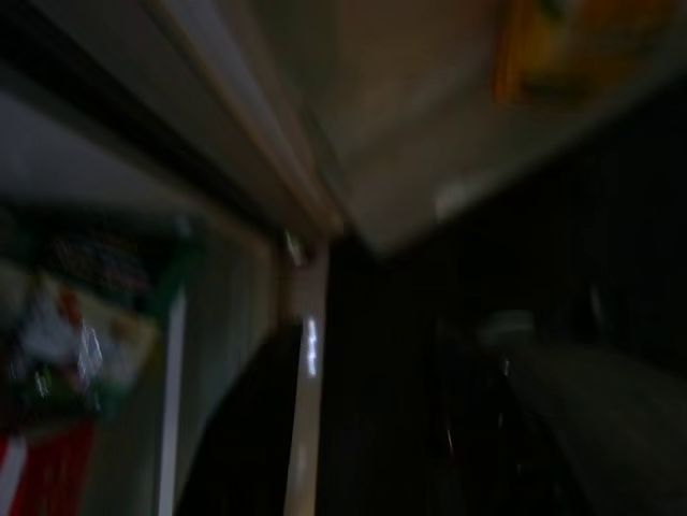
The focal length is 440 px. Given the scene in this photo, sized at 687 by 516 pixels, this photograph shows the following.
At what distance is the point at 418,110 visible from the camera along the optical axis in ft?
1.144

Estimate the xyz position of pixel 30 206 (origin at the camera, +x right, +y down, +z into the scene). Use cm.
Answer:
(-26.0, -4.1, 35.8)

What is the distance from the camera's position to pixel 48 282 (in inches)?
14.45

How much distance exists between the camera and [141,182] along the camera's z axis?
30.2 centimetres

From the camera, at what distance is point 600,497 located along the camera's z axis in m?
0.123

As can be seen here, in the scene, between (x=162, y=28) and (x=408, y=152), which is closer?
(x=162, y=28)

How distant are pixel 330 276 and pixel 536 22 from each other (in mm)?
515

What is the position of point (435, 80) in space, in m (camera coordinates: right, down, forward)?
(0.069, -0.138, 0.341)

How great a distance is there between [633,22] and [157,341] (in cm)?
40.3

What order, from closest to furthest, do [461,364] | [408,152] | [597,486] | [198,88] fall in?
[461,364]
[597,486]
[198,88]
[408,152]

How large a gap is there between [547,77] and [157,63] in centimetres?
22.6

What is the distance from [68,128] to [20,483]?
0.852 ft

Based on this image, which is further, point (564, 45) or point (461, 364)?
point (564, 45)

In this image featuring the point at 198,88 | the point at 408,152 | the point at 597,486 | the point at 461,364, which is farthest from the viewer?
the point at 408,152

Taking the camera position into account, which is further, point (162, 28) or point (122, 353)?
point (122, 353)

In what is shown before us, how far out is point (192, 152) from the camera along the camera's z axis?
26.5 centimetres

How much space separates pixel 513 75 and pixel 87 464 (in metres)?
0.456

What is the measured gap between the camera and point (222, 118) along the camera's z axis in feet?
0.723

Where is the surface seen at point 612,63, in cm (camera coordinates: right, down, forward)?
(15.6, -11.4, 25.6)

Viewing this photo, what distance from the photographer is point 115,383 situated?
36.5cm

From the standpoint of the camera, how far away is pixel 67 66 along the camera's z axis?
179mm

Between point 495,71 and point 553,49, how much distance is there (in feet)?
0.224

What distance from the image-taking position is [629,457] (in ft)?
0.424
